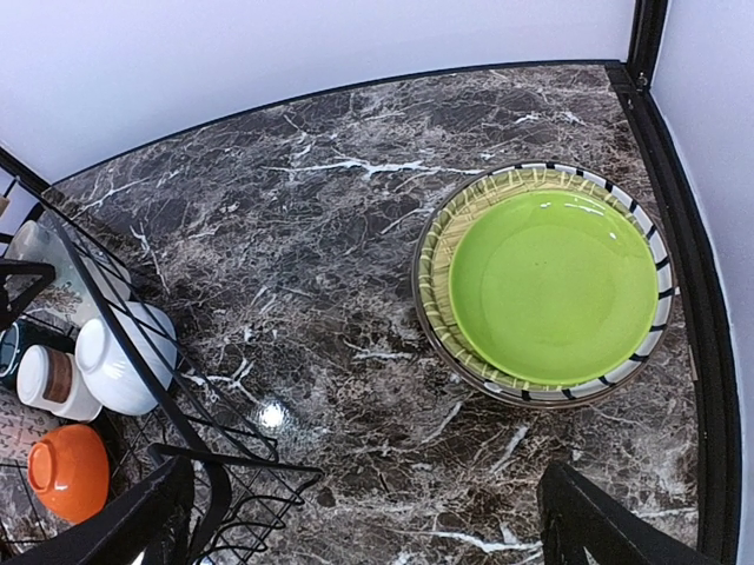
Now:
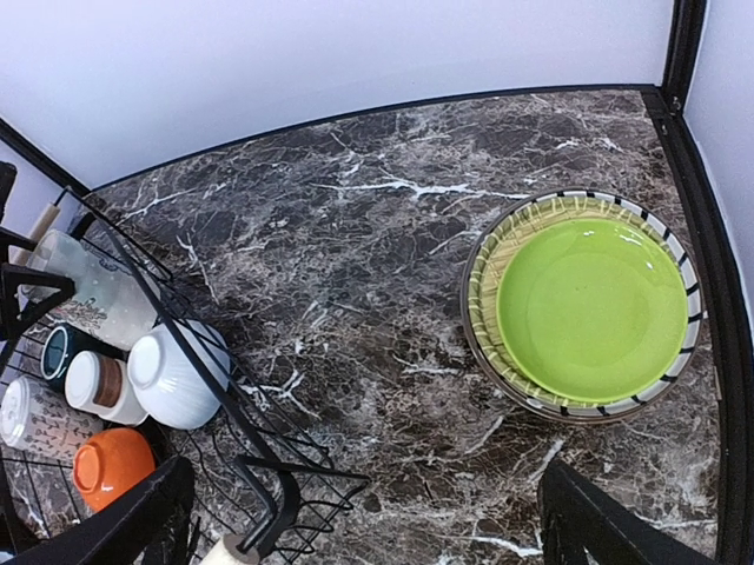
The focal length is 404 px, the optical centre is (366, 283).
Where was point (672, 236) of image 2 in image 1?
[639, 208]
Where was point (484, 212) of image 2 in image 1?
[439, 189]
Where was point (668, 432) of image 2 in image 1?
[641, 416]
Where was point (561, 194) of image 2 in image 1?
[519, 167]
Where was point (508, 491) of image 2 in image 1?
[469, 482]
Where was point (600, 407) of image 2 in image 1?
[565, 390]
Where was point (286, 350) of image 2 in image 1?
[235, 338]
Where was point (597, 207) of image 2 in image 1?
[557, 179]
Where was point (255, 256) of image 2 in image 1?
[205, 242]
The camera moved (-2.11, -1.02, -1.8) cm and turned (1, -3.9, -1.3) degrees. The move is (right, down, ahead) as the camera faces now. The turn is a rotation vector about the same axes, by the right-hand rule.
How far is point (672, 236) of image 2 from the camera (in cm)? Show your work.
In image 1: (639, 208)
Lens distortion: too large to triangulate
Depth by eye ~ 27.4 cm
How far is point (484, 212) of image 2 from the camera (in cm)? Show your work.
In image 1: (439, 189)
Lens distortion: small
Without the rotation = (439, 189) rotated by (-1, 3.9, 1.3) degrees = (470, 197)
Parallax in y = 197 - 212 = -15 px
Pixels from centre = 197 - 283 = -86 px
Depth = (focal length * move down - pixels from centre * move ahead) / parallax = (404 * (-1.02) - (-86) * (-1.8)) / (-15) = (-412.08 - 154.8) / (-15) = -566.88 / (-15) = 37.8 cm
